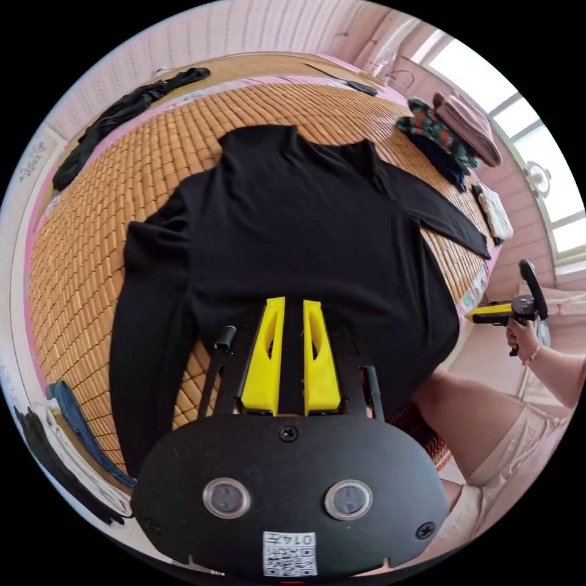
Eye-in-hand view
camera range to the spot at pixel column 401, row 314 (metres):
0.251
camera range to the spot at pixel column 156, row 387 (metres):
0.174
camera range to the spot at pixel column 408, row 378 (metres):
0.252
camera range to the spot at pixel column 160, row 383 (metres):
0.176
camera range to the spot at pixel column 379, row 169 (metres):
0.282
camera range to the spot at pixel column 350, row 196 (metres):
0.251
